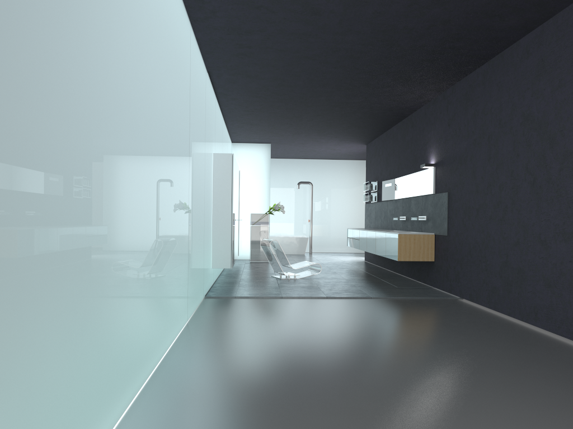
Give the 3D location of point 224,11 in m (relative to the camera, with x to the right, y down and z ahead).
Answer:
(-0.74, -2.55, 5.91)

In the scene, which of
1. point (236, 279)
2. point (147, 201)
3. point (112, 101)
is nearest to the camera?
point (112, 101)

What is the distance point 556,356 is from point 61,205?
4.81 m

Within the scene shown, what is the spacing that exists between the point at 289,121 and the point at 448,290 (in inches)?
230

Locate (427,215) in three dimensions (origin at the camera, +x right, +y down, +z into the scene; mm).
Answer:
(2903, -205, 10195)

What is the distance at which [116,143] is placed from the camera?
3068 mm

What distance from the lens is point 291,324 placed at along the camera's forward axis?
627 centimetres

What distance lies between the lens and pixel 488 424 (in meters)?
3.26

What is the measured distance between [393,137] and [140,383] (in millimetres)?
10541

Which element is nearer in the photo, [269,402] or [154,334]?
[269,402]

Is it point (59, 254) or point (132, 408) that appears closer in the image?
point (59, 254)

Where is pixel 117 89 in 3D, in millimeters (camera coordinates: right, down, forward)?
(-1051, -850, 3090)

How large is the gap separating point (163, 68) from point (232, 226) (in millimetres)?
5209

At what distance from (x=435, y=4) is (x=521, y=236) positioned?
317 cm

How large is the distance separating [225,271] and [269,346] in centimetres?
741

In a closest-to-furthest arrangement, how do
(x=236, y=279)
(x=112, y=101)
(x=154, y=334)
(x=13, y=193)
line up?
(x=13, y=193) → (x=112, y=101) → (x=154, y=334) → (x=236, y=279)

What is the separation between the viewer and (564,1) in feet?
18.1

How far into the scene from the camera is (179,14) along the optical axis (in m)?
5.39

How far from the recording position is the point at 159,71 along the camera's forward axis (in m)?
4.38

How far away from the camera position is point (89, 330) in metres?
2.62

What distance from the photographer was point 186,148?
602cm

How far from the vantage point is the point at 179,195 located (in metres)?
5.59
